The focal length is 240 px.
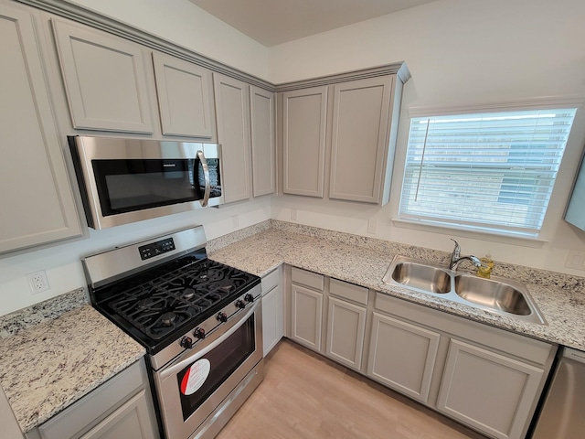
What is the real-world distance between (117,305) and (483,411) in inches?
88.5

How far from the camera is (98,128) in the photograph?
1.11 metres

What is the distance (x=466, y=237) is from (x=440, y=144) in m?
0.73

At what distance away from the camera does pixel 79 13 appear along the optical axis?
3.29ft

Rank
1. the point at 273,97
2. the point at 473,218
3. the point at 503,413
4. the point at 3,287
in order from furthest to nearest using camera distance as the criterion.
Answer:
the point at 273,97 > the point at 473,218 > the point at 503,413 > the point at 3,287

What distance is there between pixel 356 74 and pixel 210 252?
5.91 ft

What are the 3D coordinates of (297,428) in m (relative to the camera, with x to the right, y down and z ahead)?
(0.03, 1.40, 1.62)

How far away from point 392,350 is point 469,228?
3.46ft

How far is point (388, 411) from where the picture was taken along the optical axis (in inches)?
68.1

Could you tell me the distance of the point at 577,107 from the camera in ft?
4.59

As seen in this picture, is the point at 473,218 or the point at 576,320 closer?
the point at 576,320

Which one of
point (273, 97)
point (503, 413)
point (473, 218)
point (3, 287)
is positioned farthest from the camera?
point (273, 97)

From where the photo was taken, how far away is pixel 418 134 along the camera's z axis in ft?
6.12

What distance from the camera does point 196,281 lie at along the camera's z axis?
162 centimetres

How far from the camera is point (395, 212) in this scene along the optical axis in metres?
2.05

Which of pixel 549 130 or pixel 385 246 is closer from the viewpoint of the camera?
pixel 549 130

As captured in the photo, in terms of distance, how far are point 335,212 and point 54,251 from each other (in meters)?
2.00

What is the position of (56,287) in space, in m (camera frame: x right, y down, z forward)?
(-1.25, 0.36, 1.28)

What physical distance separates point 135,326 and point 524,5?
2.80m

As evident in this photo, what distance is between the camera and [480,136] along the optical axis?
5.50 feet

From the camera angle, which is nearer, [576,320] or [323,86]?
[576,320]

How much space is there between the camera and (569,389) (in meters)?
1.20

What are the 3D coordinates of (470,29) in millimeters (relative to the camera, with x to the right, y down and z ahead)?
(1155, -1233, 1564)
